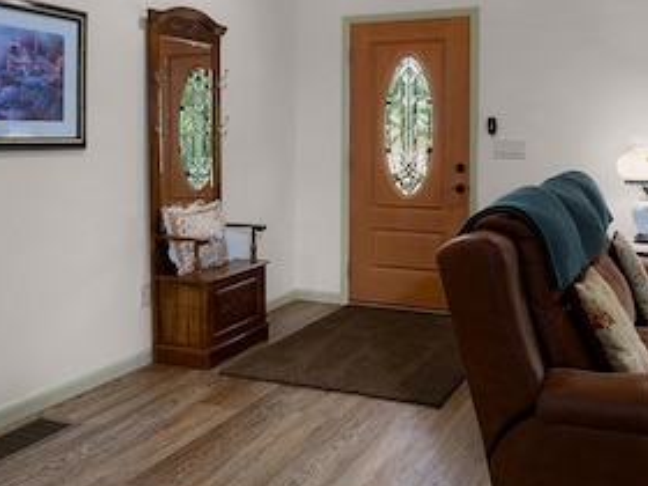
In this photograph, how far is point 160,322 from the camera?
13.2 ft

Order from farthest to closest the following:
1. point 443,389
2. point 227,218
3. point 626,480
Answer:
point 227,218
point 443,389
point 626,480

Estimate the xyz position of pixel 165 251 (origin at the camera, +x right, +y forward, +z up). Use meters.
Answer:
(-0.85, 3.98, -0.02)

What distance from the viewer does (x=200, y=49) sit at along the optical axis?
4.04m

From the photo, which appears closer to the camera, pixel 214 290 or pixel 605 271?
pixel 605 271

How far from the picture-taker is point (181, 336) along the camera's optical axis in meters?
3.97

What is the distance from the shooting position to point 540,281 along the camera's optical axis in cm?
188

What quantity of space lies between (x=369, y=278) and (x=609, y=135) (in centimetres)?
199

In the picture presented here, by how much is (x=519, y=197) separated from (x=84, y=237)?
2.31 metres

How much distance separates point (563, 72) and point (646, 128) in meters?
0.63

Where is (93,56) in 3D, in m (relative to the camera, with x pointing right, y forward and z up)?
(-1.13, 3.51, 0.94)

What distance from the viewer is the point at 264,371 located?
12.5 feet

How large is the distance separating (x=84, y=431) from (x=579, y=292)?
2.22 metres

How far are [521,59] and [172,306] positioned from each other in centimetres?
264

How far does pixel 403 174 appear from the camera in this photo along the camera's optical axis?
15.9 feet

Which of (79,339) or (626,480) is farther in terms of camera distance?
(79,339)

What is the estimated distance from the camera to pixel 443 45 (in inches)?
180

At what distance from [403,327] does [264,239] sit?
3.74 feet

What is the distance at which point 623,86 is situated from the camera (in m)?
4.01

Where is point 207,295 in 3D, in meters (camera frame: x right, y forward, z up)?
(-0.60, 3.84, -0.26)

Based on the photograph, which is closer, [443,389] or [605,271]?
[605,271]

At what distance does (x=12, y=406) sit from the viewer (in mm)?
3314

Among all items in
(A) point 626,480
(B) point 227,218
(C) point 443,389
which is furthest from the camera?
(B) point 227,218
